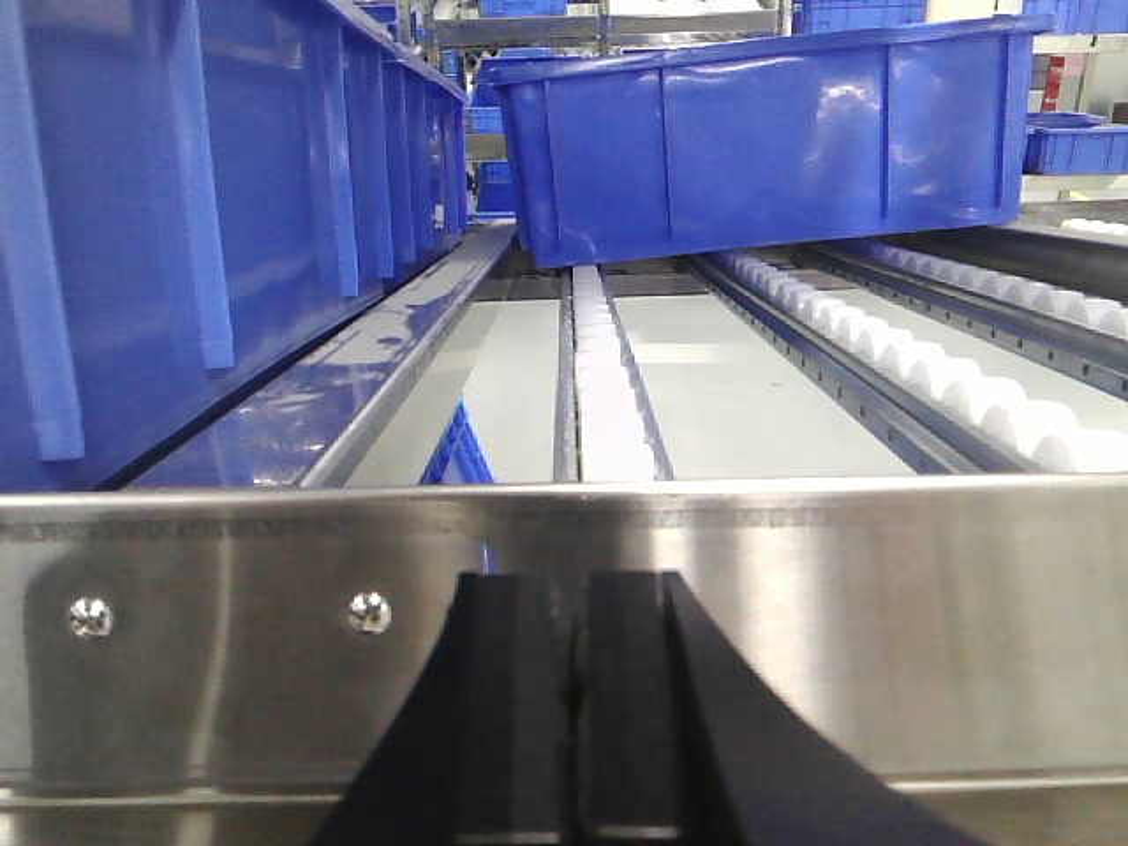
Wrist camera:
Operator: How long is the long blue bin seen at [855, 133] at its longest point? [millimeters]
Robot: 433 mm.
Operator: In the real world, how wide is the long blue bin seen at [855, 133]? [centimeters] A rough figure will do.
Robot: 17 cm.
